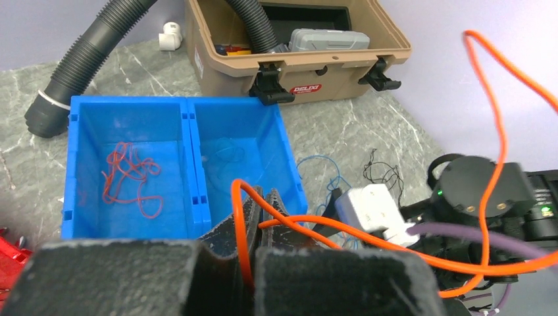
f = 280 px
depth check: point (188,130) beyond point (398,184)?
No.
Using depth, how far is point (188,130) from point (542,124)?
72.4 cm.
What depth does the camera see point (274,170) at?
50.2 cm.
